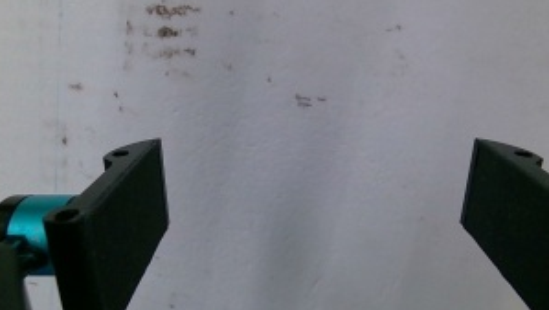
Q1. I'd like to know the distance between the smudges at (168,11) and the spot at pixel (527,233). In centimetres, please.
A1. about 19 cm

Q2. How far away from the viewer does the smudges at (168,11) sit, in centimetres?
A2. about 21 cm

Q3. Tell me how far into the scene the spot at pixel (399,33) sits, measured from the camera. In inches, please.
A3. about 8 in

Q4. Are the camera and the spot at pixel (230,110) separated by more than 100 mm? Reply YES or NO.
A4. YES

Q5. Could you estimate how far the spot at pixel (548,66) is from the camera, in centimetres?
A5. about 20 cm

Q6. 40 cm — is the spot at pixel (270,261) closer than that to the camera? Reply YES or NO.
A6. YES

